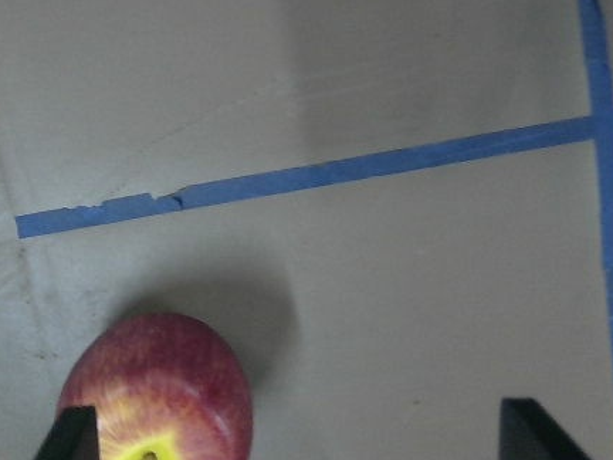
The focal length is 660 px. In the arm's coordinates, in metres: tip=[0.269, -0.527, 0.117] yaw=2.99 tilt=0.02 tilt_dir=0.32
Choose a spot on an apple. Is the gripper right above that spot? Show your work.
Apple: pixel (162, 378)
Going straight down, the gripper lands at: (279, 278)
Offset right in the image ≈ -0.043 m
Offset up in the image ≈ -0.019 m
Image right, in the arm's axes = (cos(yaw), sin(yaw)) = (cos(2.99), sin(2.99)) = (-0.989, 0.151)
Image up, in the arm's axes = (-sin(yaw), cos(yaw)) = (-0.151, -0.989)
Move = offset right × image right + offset up × image up = -0.043 × (-0.989, 0.151) + (-0.019) × (-0.151, -0.989) = (0.045, 0.012) m
Goal = tip + move = (0.269, -0.527) + (0.045, 0.012) = (0.314, -0.515) m
Length of the move = √(0.045² + 0.012²) = 0.047 m
Lined up (within 0.02 m)? 0.047 ≥ 0.02, so no
